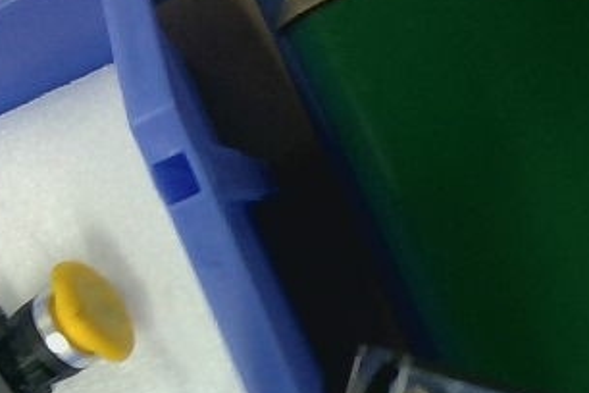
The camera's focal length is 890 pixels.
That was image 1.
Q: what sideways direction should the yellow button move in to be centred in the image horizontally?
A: Right.
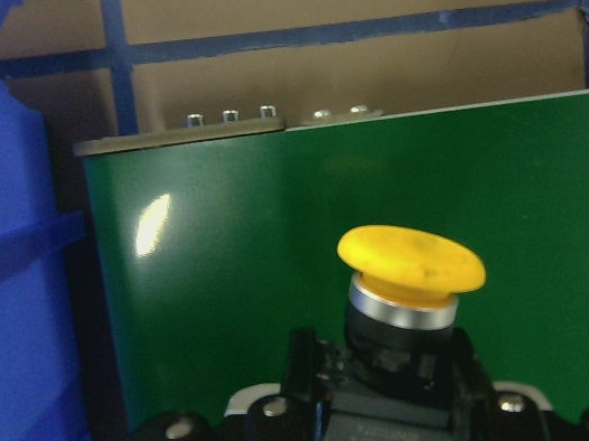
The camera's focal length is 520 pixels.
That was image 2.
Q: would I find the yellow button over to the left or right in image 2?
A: Right.
